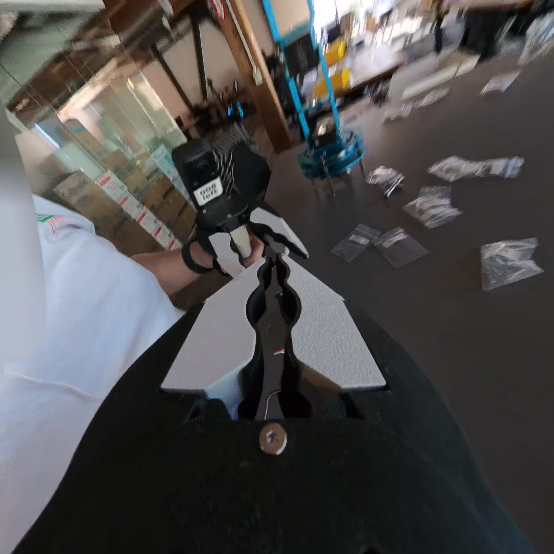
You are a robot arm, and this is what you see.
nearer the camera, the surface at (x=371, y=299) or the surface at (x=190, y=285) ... surface at (x=371, y=299)
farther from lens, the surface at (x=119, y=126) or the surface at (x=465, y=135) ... surface at (x=119, y=126)
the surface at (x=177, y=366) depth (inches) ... 2.7
